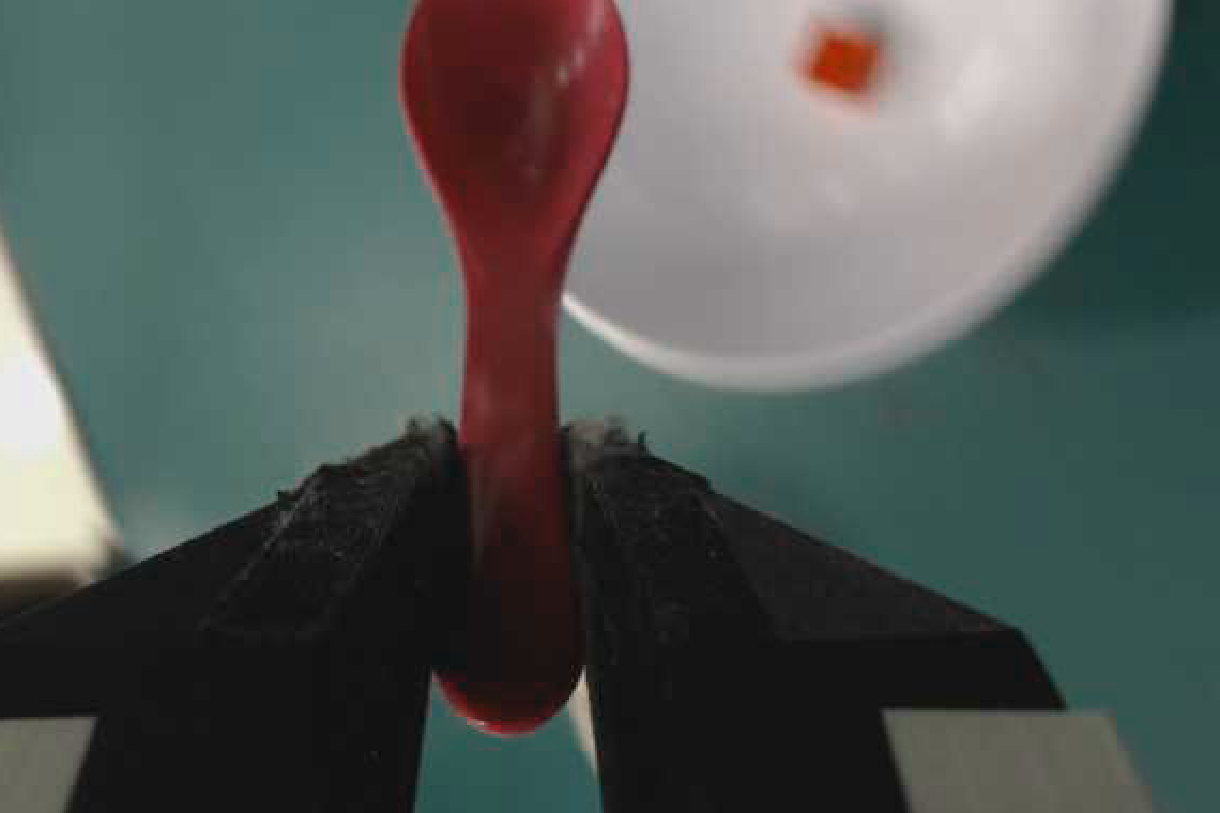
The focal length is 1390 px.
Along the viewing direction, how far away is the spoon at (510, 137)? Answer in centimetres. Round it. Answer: Around 17 cm
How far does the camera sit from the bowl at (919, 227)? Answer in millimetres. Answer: Around 289 mm
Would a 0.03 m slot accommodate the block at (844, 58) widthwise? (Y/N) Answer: Y
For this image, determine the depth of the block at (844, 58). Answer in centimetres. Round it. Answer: Around 30 cm
